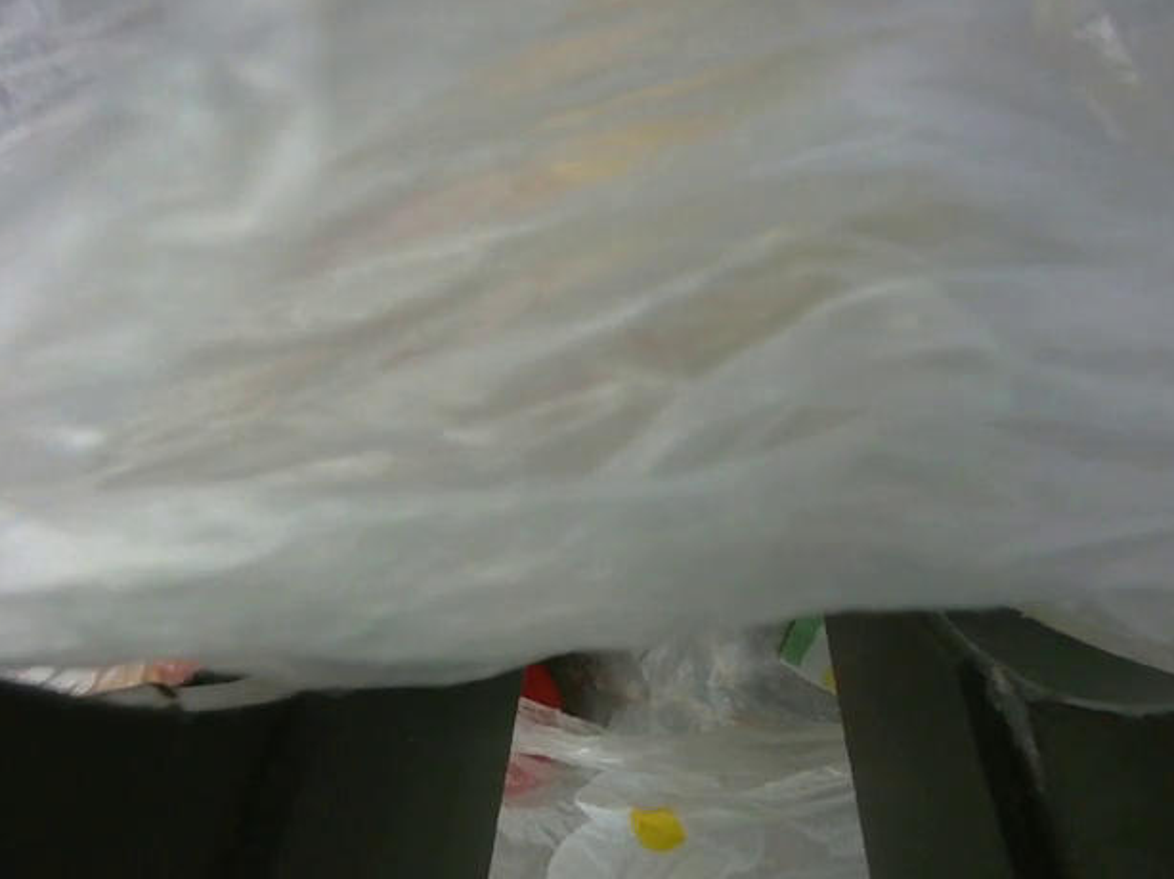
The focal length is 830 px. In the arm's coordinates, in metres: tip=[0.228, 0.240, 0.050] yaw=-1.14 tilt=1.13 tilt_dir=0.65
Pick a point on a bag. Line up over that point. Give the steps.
Bag: pixel (505, 314)
Spot straight below the gripper: (677, 518)
Gap right in the image ≈ -0.035 m
Gap up in the image ≈ 0.041 m
Image right, in the arm's axes = (cos(yaw), sin(yaw)) = (cos(-1.14), sin(-1.14)) = (0.418, -0.909)
Image up, in the arm's axes = (-sin(yaw), cos(yaw)) = (0.909, 0.418)
Move = gap right × image right + gap up × image up = -0.035 × (0.418, -0.909) + 0.041 × (0.909, 0.418) = (0.023, 0.049) m
Goal = tip + move = (0.228, 0.240) + (0.023, 0.049) = (0.251, 0.289) m
Distance to move = √(0.023² + 0.049²) = 0.054 m
Lined up already (within 0.02 m)? 0.054 ≥ 0.02, so no
